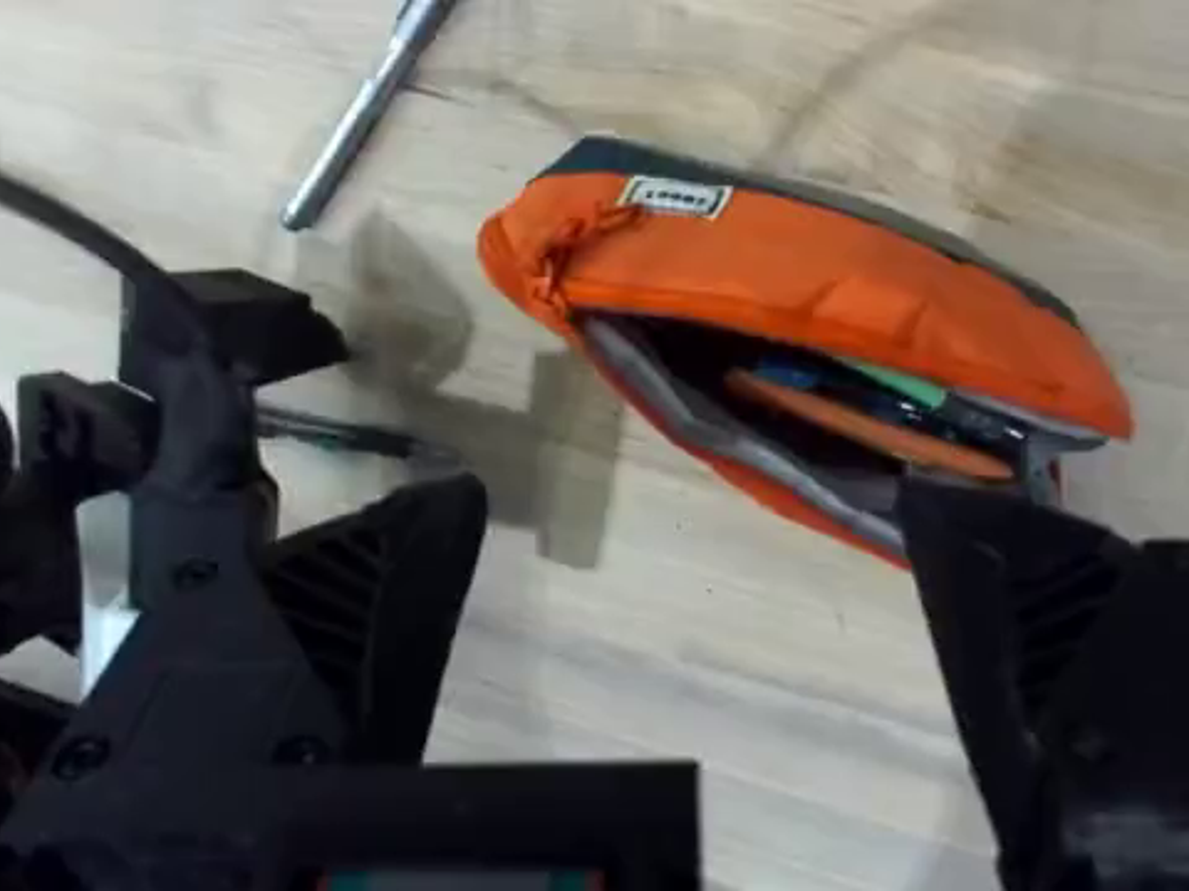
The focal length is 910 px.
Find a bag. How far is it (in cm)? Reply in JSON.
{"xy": [709, 273], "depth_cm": 27.7}
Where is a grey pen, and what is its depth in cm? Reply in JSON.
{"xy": [308, 211], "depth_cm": 38.8}
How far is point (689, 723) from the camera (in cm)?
43.8
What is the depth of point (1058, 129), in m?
0.321
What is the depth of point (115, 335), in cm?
44.0
